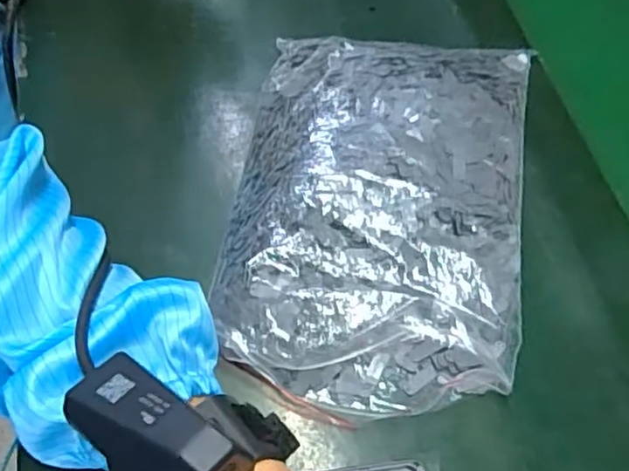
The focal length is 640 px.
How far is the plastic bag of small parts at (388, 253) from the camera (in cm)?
40.8
